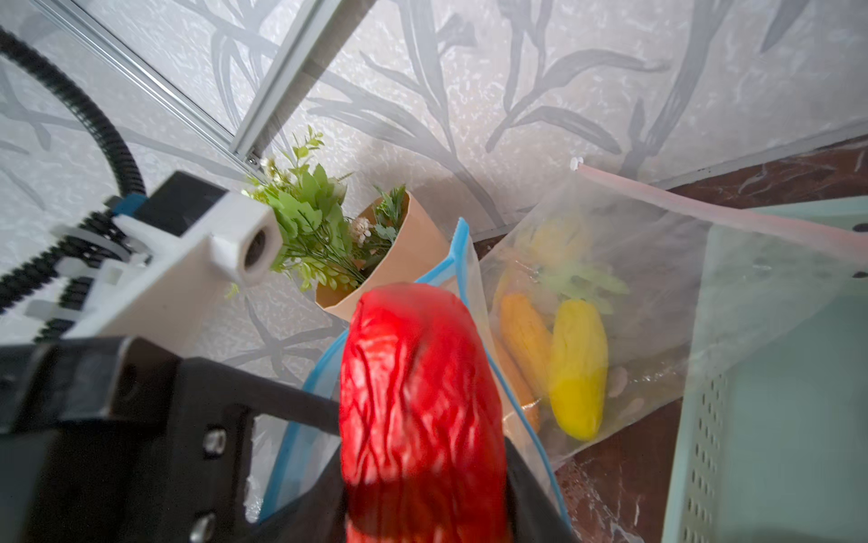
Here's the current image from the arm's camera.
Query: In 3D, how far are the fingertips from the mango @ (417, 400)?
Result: 31 mm
